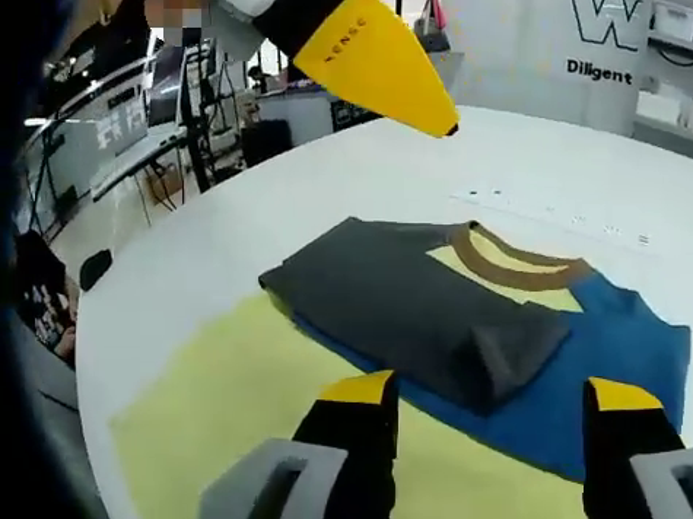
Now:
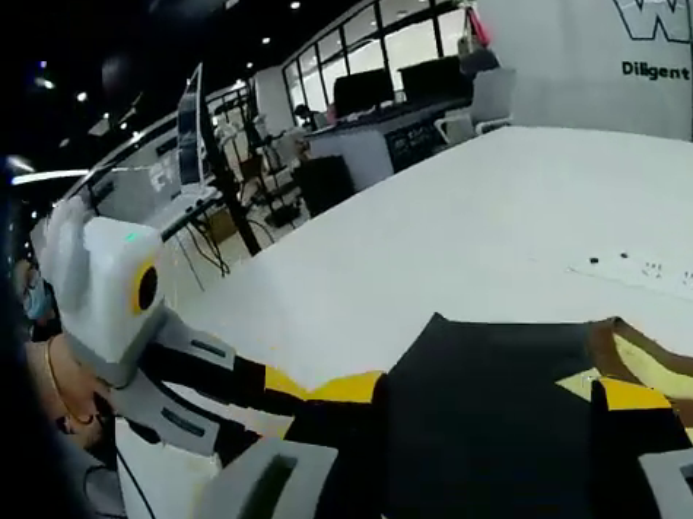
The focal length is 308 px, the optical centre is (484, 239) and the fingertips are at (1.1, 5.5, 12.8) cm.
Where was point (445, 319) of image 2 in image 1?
[359, 220]
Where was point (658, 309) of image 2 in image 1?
[517, 226]
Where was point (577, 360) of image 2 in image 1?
[441, 241]
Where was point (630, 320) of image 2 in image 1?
[487, 226]
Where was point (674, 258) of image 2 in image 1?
[541, 196]
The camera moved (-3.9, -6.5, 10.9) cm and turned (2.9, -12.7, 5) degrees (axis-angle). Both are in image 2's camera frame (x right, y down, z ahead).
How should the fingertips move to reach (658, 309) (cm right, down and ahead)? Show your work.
In image 1: (517, 226)
Lens distortion: too large to triangulate
Depth ≈ 22.5 cm
Right of the camera ≈ 14.6 cm
Down from the camera ≈ 5.9 cm
Offset = (right, down, depth) - fingertips = (14.6, 5.9, 22.5) - (1.1, 5.5, 12.8) = (13.5, 0.4, 9.7) cm
Between the fingers? no
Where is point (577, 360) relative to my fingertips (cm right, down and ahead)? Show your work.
In image 1: (441, 241)
Lens distortion: too large to triangulate
Depth ≈ 19.5 cm
Right of the camera ≈ 6.4 cm
Down from the camera ≈ 8.4 cm
Offset = (right, down, depth) - fingertips = (6.4, 8.4, 19.5) - (1.1, 5.5, 12.8) = (5.3, 2.9, 6.7) cm
Between the fingers? no
